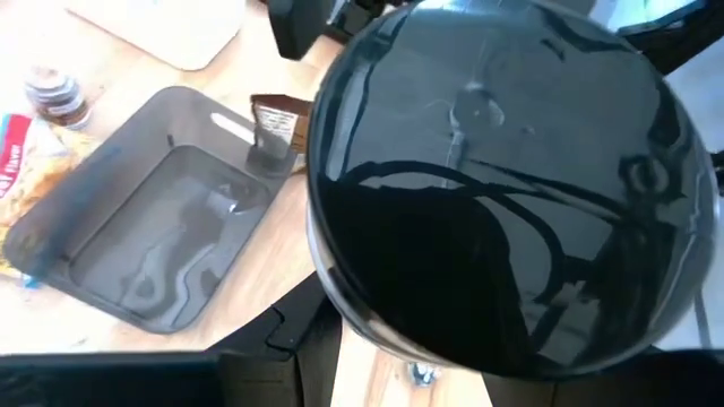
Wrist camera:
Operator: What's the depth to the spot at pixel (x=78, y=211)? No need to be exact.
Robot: 12 inches
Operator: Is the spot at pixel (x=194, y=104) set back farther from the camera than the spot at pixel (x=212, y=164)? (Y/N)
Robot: N
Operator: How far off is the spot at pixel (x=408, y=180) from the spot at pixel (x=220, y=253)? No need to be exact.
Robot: 14 inches
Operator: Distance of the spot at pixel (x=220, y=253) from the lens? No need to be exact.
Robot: 14 inches
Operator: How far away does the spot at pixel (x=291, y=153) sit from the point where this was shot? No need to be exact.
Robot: 15 inches
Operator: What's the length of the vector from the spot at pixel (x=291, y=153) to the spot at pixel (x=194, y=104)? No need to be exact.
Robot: 4 inches
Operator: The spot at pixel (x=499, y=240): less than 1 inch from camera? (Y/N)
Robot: N
